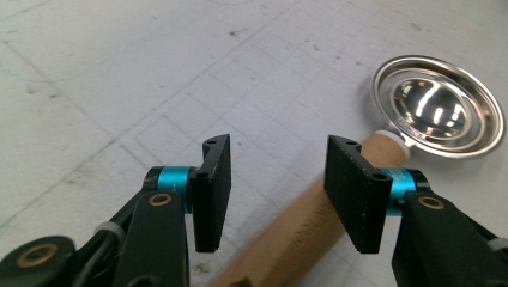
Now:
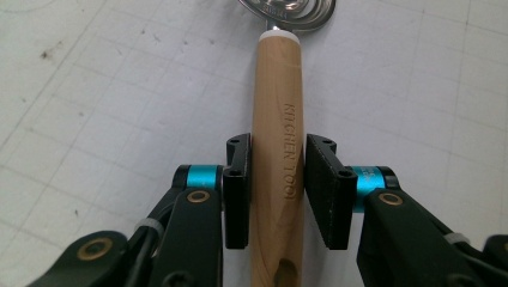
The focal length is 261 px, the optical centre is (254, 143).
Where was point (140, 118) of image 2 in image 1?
[298, 96]
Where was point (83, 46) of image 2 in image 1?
[261, 36]
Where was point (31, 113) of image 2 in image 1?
[216, 66]
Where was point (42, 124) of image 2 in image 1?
[223, 76]
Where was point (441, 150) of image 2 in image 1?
out of view
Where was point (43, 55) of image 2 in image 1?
[231, 33]
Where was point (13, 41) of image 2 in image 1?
[212, 18]
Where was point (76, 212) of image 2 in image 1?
[240, 143]
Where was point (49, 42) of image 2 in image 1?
[236, 26]
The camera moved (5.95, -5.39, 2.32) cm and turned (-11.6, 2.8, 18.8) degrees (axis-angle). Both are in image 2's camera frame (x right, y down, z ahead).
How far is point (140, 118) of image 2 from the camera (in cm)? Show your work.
Match in image 1: (298, 96)
Lens distortion: small
Without the rotation = (298, 96) rotated by (11.6, -2.8, -18.8) degrees = (260, 29)
Disparity in x = 260 − 140 = 120 px
Pixels from centre = 260 − 254 = 6 px
Depth = (focal length × move right − pixels from centre × move ahead) ÷ disparity = (261 × 5.95 − 6 × 2.32) ÷ 120 = (1552.95 − 13.92) ÷ 120 = 1539.03 ÷ 120 = 12.8 cm
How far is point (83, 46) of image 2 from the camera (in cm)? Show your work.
Match in image 1: (261, 36)
Lens distortion: small
Without the rotation = (261, 36) rotated by (11.6, -2.8, -18.8) degrees = (200, -26)
Disparity in x = 200 − 83 = 117 px
Pixels from centre = 200 − 254 = -54 px
Depth = (focal length × move right − pixels from centre × move ahead) ÷ disparity = (261 × 5.95 − (-54) × 2.32) ÷ 117 = (1552.95 − (-125.28)) ÷ 117 = 1678.23 ÷ 117 = 14.3 cm
